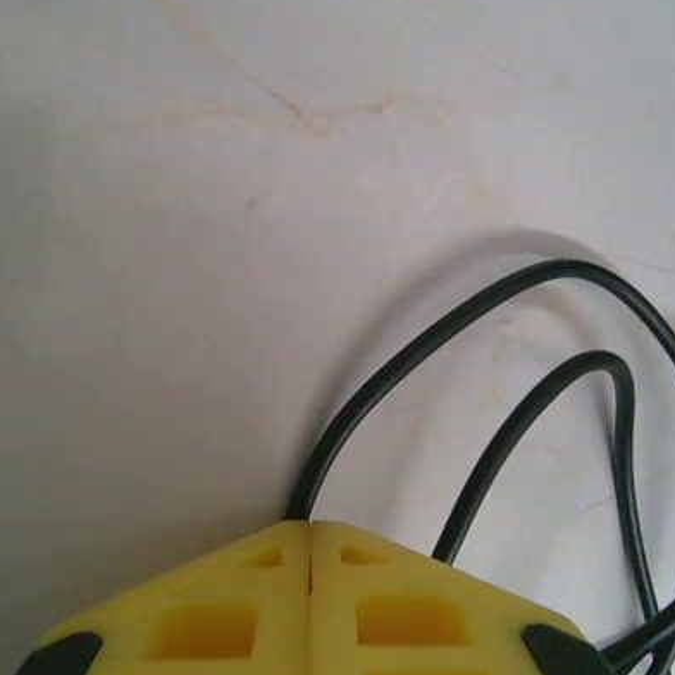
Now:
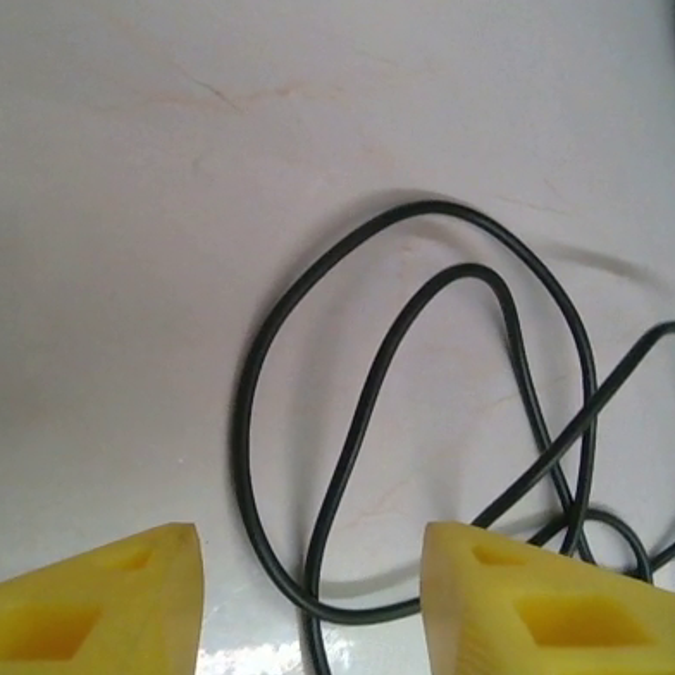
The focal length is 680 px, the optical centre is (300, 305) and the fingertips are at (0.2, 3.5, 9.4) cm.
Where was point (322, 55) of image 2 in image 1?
[430, 60]
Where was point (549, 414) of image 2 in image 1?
[644, 525]
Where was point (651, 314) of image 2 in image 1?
out of view
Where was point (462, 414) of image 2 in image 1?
[548, 524]
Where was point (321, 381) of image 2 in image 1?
[389, 496]
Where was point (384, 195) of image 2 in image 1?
[489, 249]
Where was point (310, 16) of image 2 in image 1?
[420, 3]
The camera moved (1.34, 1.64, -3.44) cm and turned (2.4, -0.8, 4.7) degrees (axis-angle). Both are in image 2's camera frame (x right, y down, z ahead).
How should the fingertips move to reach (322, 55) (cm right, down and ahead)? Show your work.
Same point in image 1: (430, 60)
Lens distortion: small
Corrected for the turn = (430, 60) rotated by (-2.4, 0.8, -4.7) degrees = (419, 81)
Parallax in x = 419 − 322 = 97 px
Pixels from centre = 419 − 300 = 119 px
Depth = (focal length × move right − pixels from centre × move ahead) / parallax = (680 × 1.34 − 119 × (-3.44)) / 97 = (911.2 − (-409.36)) / 97 = 1320.56 / 97 = 13.6 cm
Right of the camera = (x − centre x) × depth / focal length = (322 − 300) × 13.6 / 680 = 0.4 cm
Down from the camera = (y − centre y) × depth / focal length = (55 − 305) × 13.6 / 680 = -5.0 cm
From the fingertips = (right, down, depth) − fingertips = (0.4, -5.0, 13.6) − (0.2, 3.5, 9.4) = (0.2, -8.5, 4.2) cm
Would closing now pinch that exact spot? no
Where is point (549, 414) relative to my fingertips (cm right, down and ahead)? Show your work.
Same point in image 1: (644, 525)
Lens distortion: small
Corrected for the turn = (644, 525) rotated by (-2.4, 0.8, -4.7) degrees = (679, 529)
Parallax in x = 679 − 549 = 130 px
Pixels from centre = 679 − 300 = 379 px
Depth = (focal length × move right − pixels from centre × move ahead) / parallax = (680 × 1.34 − 379 × (-3.44)) / 130 = (911.2 − (-1303.76)) / 130 = 2214.96 / 130 = 17.0 cm
Right of the camera = (x − centre x) × depth / focal length = (549 − 300) × 17.0 / 680 = 6.2 cm
Down from the camera = (y − centre y) × depth / focal length = (414 − 305) × 17.0 / 680 = 2.7 cm
From the fingertips = (right, down, depth) − fingertips = (6.2, 2.7, 17.0) − (0.2, 3.5, 9.4) = (6.0, -0.8, 7.6) cm
Would closing now pinch that exact spot? no
